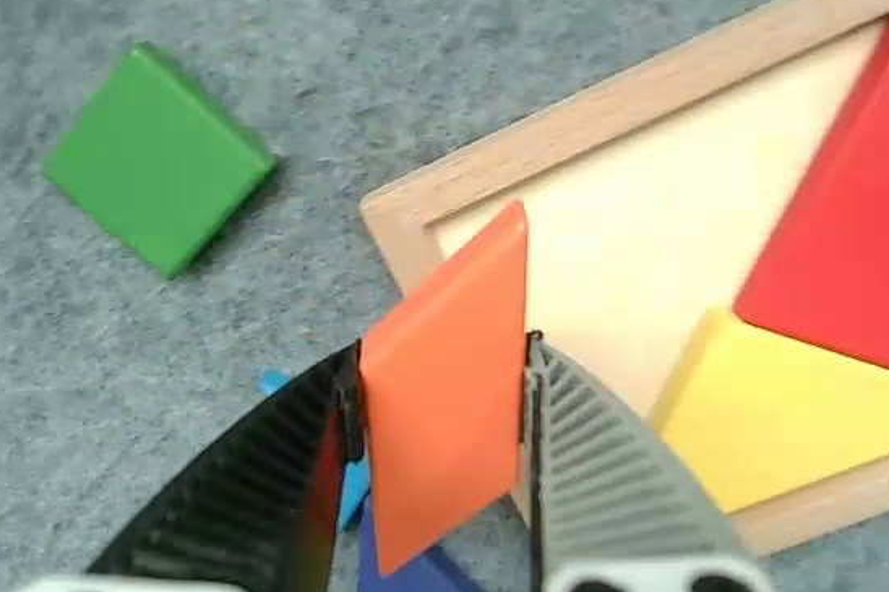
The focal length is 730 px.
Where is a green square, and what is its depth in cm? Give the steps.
Pixel: (158, 159)
Edge pixels: (88, 100), (226, 223)
Size in pixels = sqrt((226 - 88)**2 + (223 - 100)**2) = 185 px
Actual size ~ 3.6 cm
Distance from the camera = focal length * actual size / size in pixels = 730 * 3.6 / 185 = 14.2 cm
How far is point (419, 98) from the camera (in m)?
0.153
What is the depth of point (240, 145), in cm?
14.8
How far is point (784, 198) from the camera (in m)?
0.155
